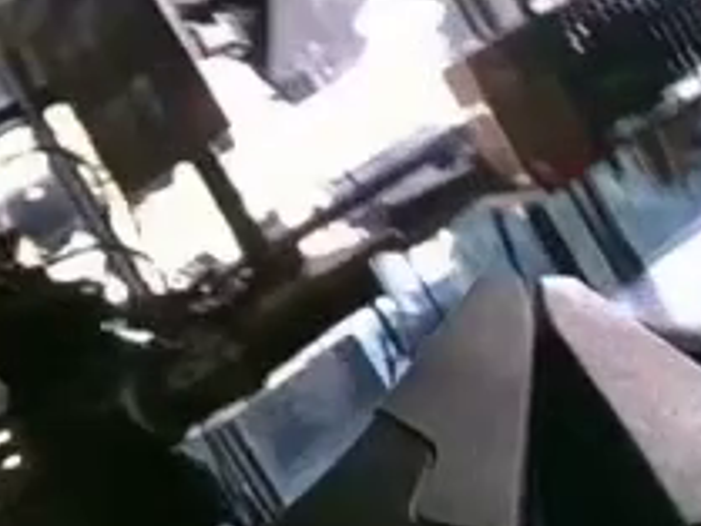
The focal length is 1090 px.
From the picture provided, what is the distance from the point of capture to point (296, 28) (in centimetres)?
373.0

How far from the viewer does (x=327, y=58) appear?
3742 mm

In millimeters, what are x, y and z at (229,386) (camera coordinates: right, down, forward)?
(-67, 68, 636)

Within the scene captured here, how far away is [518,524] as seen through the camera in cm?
6.4

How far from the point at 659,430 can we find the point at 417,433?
0.052ft

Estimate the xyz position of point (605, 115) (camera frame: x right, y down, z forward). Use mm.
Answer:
(614, -355, 2556)

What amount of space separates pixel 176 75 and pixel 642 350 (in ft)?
4.033

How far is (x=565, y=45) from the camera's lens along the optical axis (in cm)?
251.8

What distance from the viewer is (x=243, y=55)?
12.180ft

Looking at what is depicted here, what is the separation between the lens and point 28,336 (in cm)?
64.9

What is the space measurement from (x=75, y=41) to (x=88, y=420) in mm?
978

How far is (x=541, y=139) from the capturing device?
8.328 ft

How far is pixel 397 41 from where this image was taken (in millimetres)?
3787

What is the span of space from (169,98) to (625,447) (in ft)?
4.186

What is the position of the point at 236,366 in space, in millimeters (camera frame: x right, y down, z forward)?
(-63, 57, 639)

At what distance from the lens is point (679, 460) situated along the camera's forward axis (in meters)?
0.068
